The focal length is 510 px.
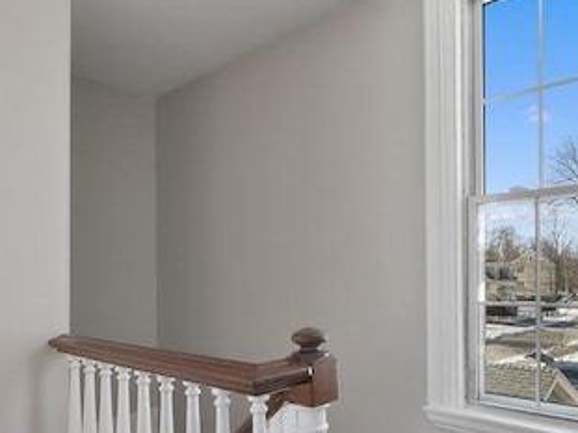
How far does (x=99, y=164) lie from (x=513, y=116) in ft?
8.70

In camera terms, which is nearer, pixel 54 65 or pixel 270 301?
pixel 54 65

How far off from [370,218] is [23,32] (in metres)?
1.60

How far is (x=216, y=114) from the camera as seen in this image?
340 centimetres

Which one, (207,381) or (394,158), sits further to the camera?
(394,158)

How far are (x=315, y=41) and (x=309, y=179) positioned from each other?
707 millimetres

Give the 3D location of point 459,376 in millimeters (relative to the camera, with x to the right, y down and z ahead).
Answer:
(699, 652, 1947)

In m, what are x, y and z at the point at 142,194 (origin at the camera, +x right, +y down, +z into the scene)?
(-1.02, -0.13, 3.77)

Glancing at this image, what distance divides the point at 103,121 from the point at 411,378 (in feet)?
8.80

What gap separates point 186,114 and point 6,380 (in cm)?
215

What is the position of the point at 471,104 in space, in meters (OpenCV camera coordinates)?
(0.76, -0.45, 2.12)

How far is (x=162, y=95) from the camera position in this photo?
12.7 feet

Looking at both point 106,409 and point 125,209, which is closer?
point 106,409

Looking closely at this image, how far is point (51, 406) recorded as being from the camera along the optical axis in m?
2.07

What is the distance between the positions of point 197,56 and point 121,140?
893 mm

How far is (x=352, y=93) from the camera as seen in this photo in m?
2.54

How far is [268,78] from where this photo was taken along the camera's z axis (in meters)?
3.05

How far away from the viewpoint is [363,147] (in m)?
2.45

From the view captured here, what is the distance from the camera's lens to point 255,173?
3.08 meters

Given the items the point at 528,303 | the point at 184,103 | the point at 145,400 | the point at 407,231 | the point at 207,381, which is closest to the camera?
the point at 207,381

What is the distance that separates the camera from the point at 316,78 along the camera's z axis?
274 centimetres

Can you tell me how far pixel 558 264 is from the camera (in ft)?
5.92

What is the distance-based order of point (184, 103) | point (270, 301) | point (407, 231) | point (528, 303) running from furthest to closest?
point (184, 103) → point (270, 301) → point (407, 231) → point (528, 303)
